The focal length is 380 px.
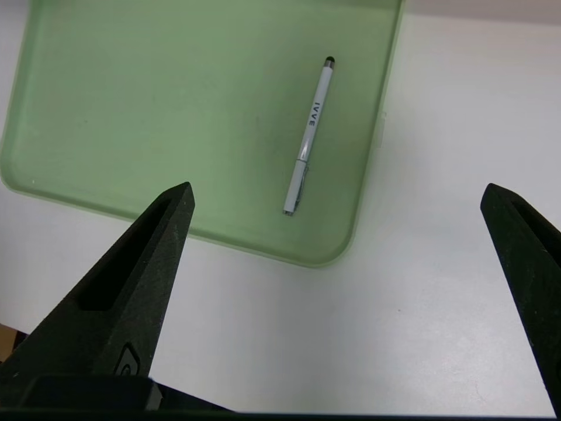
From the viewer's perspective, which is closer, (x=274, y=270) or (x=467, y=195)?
(x=467, y=195)

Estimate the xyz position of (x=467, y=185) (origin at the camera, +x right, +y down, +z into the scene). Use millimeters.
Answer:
(148, -20, 291)

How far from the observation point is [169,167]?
1.206 ft

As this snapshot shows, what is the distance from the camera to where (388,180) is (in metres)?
0.309

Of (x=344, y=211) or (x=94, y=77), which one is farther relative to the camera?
(x=94, y=77)

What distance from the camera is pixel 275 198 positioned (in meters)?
0.336

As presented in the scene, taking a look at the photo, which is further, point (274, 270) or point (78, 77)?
point (78, 77)

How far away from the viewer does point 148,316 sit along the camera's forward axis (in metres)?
0.087

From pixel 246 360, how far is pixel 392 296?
14.0 cm

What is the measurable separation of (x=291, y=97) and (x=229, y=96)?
0.060 metres

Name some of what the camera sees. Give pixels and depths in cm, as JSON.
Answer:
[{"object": "green tray", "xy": [159, 106], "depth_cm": 37.5}, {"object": "pen", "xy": [309, 137], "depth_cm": 32.4}]

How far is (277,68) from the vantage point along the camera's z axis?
0.342 metres

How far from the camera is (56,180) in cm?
40.6

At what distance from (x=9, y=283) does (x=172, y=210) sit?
414mm

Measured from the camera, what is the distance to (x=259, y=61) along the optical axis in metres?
0.347

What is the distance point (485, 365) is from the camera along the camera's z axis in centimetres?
27.9

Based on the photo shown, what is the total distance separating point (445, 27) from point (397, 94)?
0.066 m

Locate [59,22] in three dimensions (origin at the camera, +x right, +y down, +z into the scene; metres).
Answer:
(-0.234, -0.200, 0.416)
